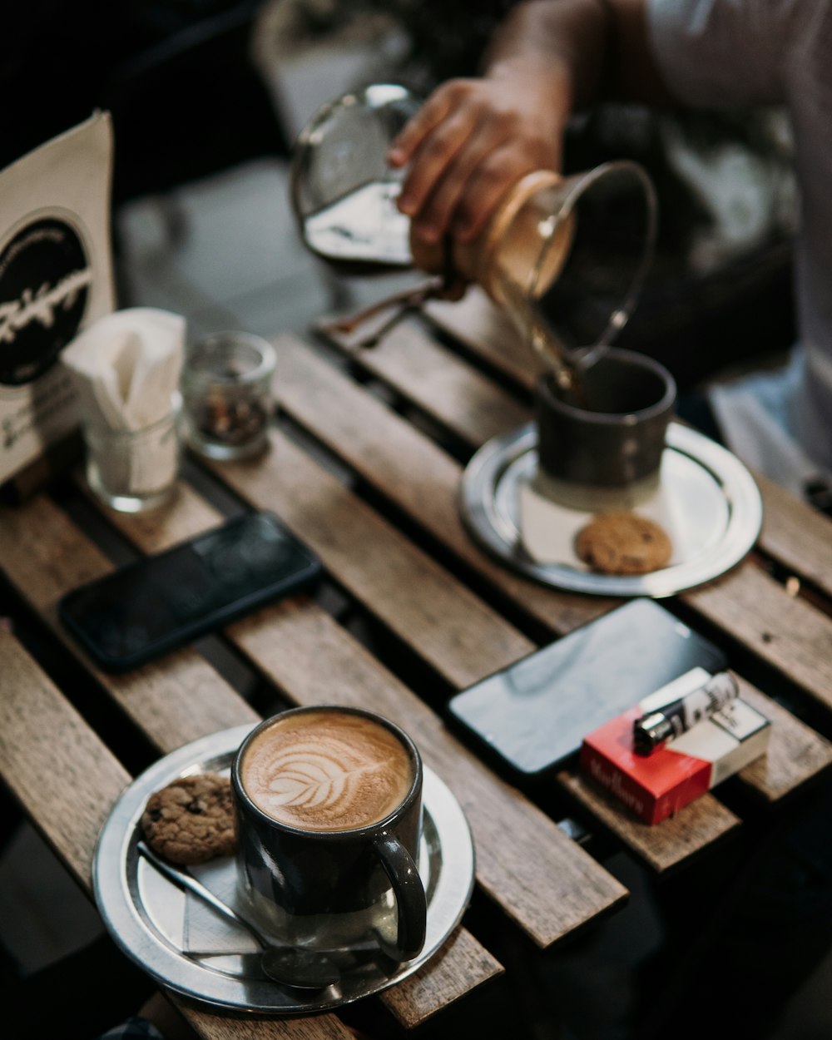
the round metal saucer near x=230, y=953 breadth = 17.6 cm
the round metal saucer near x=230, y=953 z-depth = 82.9 cm
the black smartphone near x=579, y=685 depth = 95.6 cm
